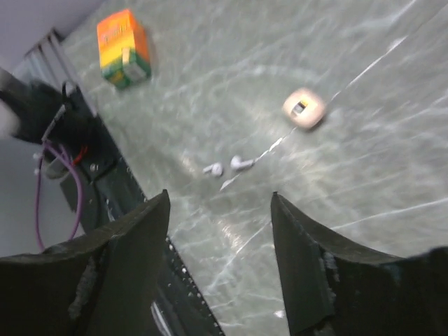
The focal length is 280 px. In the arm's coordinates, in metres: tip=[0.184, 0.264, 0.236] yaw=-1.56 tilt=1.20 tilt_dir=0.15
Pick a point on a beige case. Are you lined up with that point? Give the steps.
Beige case: at (313, 112)
Spot straight below the gripper: (285, 229)
Offset right in the image ≈ 0.049 m
Offset up in the image ≈ 0.146 m
Image right, in the arm's axes = (cos(yaw), sin(yaw)) = (cos(-1.56), sin(-1.56)) = (0.011, -1.000)
Image up, in the arm's axes = (-sin(yaw), cos(yaw)) = (1.000, 0.011)
Move = offset right × image right + offset up × image up = 0.049 × (0.011, -1.000) + 0.146 × (1.000, 0.011) = (0.147, -0.047) m
Target = tip + move = (0.184, 0.264) + (0.147, -0.047) = (0.331, 0.217) m
Distance to move = √(0.147² + (-0.047)²) = 0.154 m
Lined up (within 0.02 m)? 0.154 ≥ 0.02, so no
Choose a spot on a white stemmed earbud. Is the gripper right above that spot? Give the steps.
White stemmed earbud: at (239, 164)
Spot straight below the gripper: (285, 229)
Offset right in the image ≈ -0.057 m
Offset up in the image ≈ 0.090 m
Image right, in the arm's axes = (cos(yaw), sin(yaw)) = (cos(-1.56), sin(-1.56)) = (0.011, -1.000)
Image up, in the arm's axes = (-sin(yaw), cos(yaw)) = (1.000, 0.011)
Move = offset right × image right + offset up × image up = -0.057 × (0.011, -1.000) + 0.090 × (1.000, 0.011) = (0.089, 0.058) m
Target = tip + move = (0.184, 0.264) + (0.089, 0.058) = (0.273, 0.322) m
Distance to move = √(0.089² + 0.058²) = 0.106 m
Lined up (within 0.02 m)? 0.106 ≥ 0.02, so no
